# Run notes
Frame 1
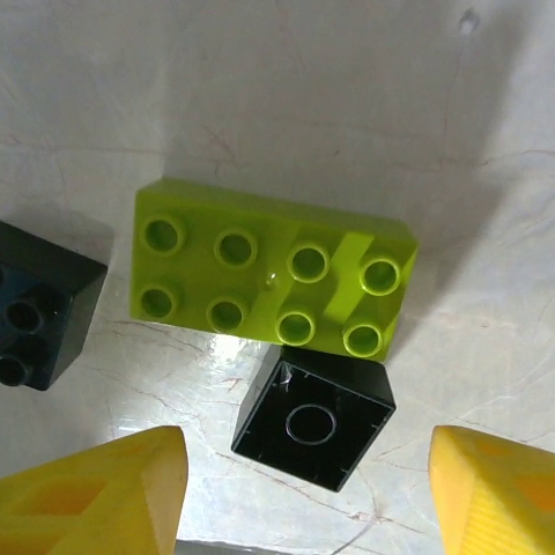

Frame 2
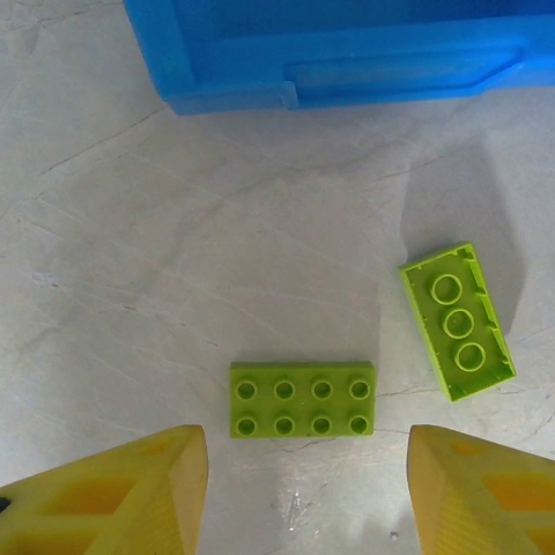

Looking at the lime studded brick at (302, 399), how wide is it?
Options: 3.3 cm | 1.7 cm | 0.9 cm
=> 3.3 cm
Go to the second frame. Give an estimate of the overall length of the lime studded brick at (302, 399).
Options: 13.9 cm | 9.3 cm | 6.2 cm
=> 6.2 cm
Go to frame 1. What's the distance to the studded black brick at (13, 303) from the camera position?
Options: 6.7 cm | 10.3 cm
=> 10.3 cm
